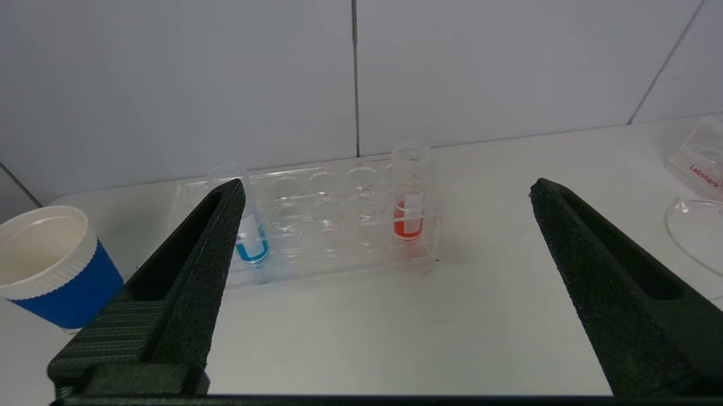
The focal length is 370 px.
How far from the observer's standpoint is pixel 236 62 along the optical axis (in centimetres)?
38.0

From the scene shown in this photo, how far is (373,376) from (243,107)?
0.31 meters

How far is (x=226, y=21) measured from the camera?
1.150 feet

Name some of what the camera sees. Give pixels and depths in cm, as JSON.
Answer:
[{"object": "orange-red test tube", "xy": [408, 205], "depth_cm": 31.6}, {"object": "blue test tube", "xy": [251, 225], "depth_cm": 31.1}]

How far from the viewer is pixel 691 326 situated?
0.07 metres

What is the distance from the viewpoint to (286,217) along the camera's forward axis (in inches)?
15.95

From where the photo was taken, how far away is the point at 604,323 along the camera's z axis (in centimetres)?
8.1

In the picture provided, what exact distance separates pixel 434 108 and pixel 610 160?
252mm

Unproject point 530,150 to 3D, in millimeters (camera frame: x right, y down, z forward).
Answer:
(243, -70, 510)

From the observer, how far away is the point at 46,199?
46.4 centimetres

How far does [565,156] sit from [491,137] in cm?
10.2

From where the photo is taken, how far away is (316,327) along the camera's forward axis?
0.33 metres

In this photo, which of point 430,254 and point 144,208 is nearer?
point 430,254

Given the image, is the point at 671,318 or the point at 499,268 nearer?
the point at 671,318

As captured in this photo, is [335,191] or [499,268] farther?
[335,191]

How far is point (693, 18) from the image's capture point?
0.43 m

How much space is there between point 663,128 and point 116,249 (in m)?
0.75

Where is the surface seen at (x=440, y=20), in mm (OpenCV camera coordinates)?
(88, -192, 387)
